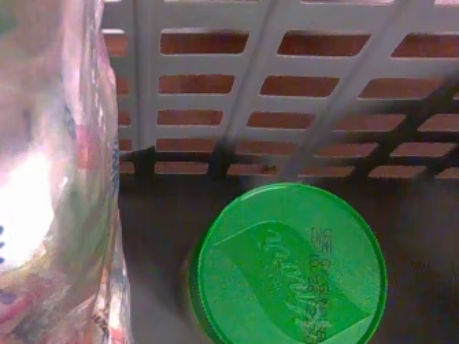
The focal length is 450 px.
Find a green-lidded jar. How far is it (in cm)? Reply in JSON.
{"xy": [285, 272], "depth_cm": 14.7}
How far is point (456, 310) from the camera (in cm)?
23.5
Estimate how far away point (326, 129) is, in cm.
18.7
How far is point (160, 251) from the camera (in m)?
0.23
